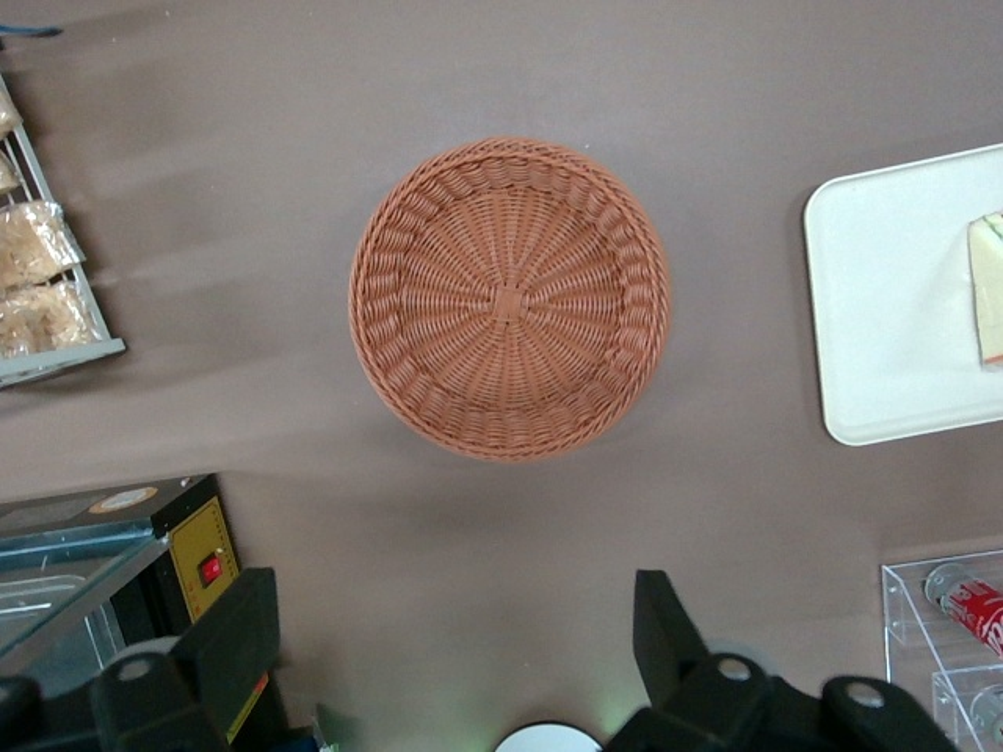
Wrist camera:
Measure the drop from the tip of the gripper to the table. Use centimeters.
46.6 cm
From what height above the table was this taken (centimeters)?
61.3 cm
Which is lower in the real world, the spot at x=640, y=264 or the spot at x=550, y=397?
the spot at x=550, y=397
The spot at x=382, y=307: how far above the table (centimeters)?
3.3 cm
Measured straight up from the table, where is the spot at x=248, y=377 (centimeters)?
0.0 cm
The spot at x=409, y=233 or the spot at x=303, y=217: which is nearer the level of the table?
the spot at x=303, y=217
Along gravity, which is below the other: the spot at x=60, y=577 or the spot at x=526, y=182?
the spot at x=526, y=182
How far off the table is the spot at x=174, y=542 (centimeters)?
9.8 cm
